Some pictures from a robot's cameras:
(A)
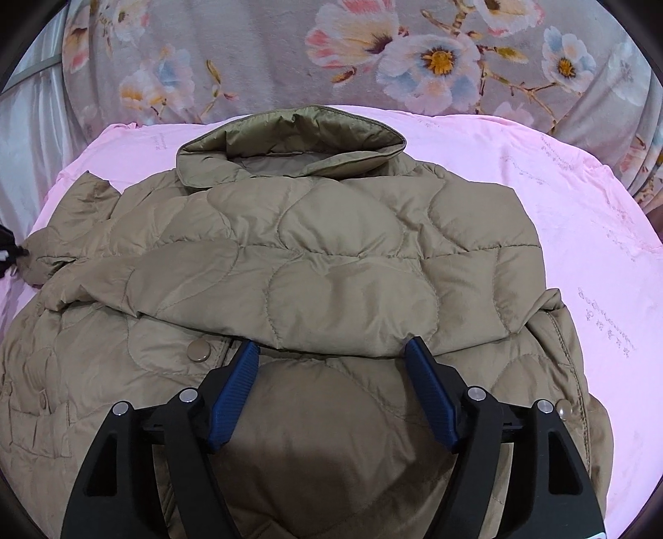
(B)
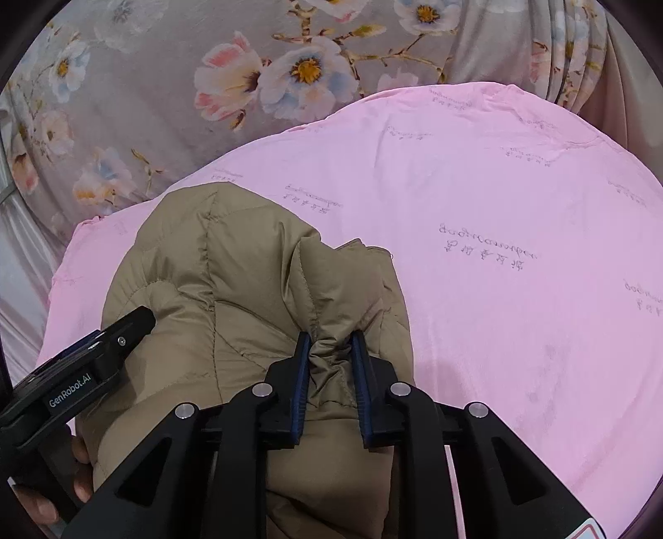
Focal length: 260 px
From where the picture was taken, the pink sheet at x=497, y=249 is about 20 cm away.
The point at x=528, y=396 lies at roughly 11 cm from the camera.
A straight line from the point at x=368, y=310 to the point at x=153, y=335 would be 12 cm long.
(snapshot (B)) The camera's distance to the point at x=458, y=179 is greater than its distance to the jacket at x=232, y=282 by 15 cm.
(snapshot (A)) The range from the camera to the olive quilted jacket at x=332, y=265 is 14 cm.
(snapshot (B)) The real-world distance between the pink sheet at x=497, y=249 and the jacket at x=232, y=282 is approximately 21 cm.
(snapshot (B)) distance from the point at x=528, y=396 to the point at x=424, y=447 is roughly 12 cm
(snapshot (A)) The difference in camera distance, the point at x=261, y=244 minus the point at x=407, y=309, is 4 cm.
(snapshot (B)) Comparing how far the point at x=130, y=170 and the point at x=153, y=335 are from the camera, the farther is the point at x=130, y=170.
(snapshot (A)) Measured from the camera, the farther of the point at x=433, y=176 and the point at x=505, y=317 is the point at x=433, y=176.
